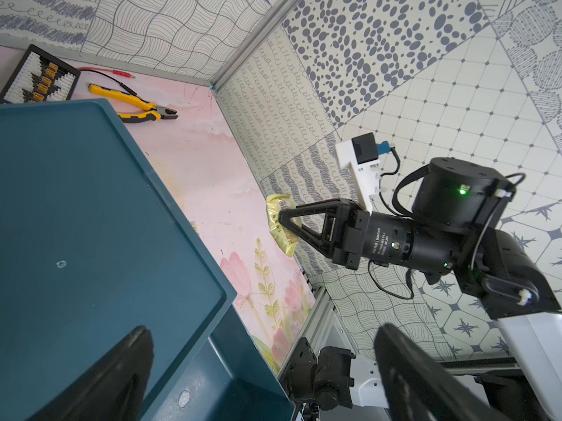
- Judging by depth only, is the surface at column 450, row 290 nearer to the viewer than the surface at column 536, row 367?
- no
- Along the viewing direction, how far away is the surface at column 329, row 331?
- It's roughly 72.5 cm from the lens.
- Can you tell if the surface at column 181, row 109 is more than 100 cm away from the camera?
- no
- Please determine how far apart the surface at column 329, row 331 and the surface at column 530, row 380 are.
- I get 46.9 cm.
- Find out if the surface at column 88, row 236 is farther than 37 cm from the camera
- no
